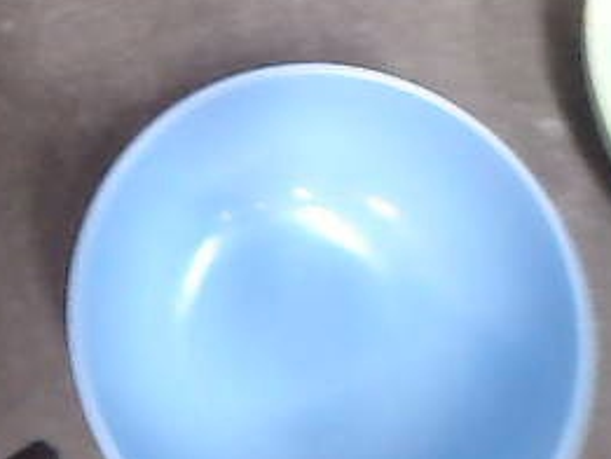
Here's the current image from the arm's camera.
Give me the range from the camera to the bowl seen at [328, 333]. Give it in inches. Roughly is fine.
Approx. 12 inches.
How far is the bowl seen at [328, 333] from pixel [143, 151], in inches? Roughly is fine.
Approx. 3 inches.
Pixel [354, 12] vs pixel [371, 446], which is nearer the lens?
Pixel [371, 446].
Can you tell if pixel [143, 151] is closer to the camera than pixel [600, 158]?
Yes.
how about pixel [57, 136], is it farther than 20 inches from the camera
No.
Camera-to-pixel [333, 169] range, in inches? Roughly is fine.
Approx. 12 inches.
